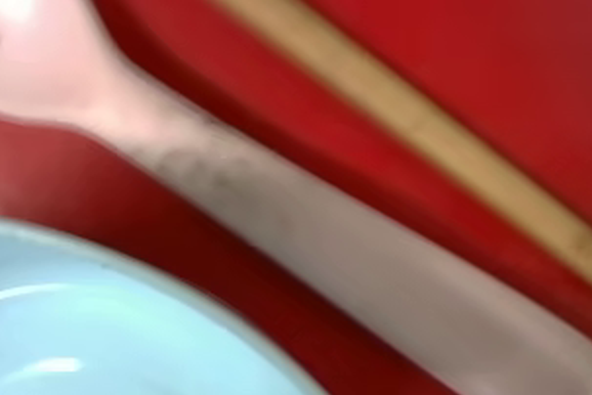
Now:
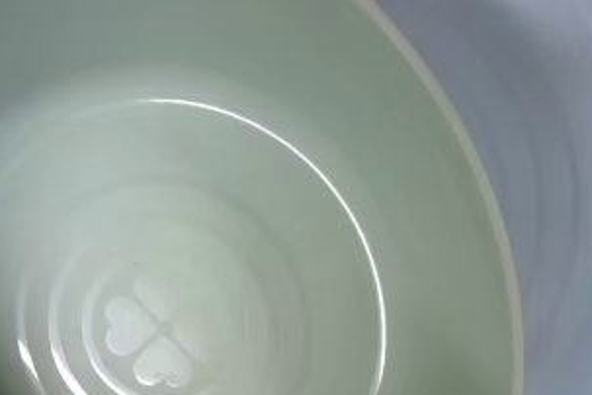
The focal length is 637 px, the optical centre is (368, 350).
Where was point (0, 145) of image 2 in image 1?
out of view
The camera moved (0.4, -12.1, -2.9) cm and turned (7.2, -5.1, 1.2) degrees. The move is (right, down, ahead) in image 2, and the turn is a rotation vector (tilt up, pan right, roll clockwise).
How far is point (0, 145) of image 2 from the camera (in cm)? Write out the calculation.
Match in image 1: out of view, so can't triangulate
Depth ≈ 12.0 cm
